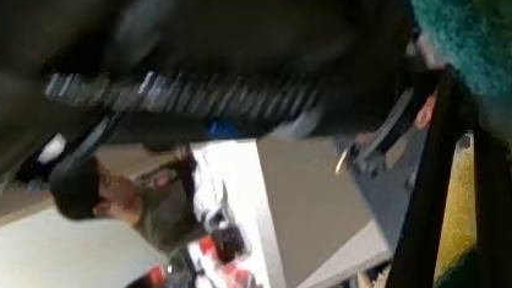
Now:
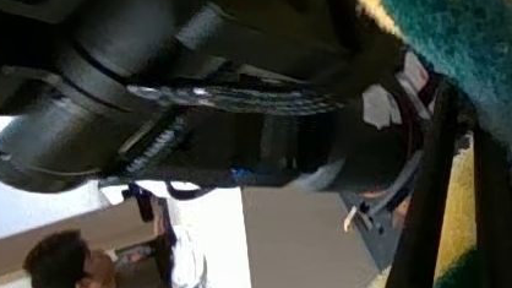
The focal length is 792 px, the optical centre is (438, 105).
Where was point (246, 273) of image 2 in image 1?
[263, 199]
